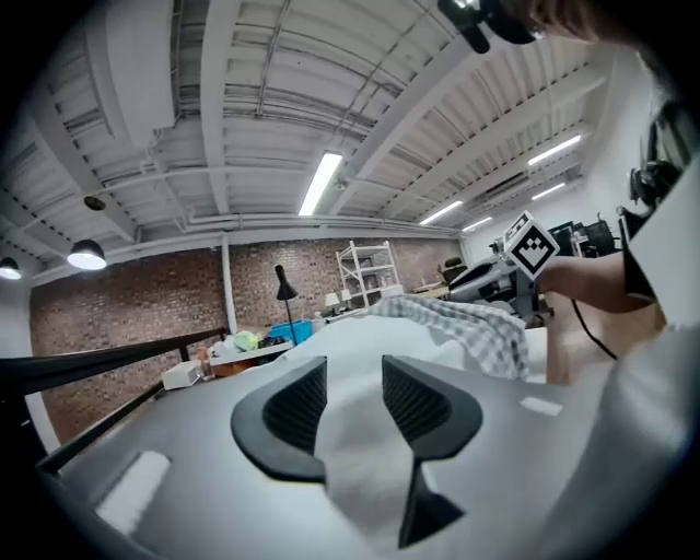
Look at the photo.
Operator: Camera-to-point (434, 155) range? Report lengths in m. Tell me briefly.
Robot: Around 2.38 meters.
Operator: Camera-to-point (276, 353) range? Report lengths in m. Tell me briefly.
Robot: Around 0.68 meters.
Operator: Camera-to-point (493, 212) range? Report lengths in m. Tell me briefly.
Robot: Around 4.14 meters.
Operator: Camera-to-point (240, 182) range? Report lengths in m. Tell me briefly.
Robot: Around 1.97 meters.
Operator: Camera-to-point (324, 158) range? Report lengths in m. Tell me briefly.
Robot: Around 1.43 meters.
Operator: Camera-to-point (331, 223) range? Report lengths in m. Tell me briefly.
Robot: Around 3.42 meters.
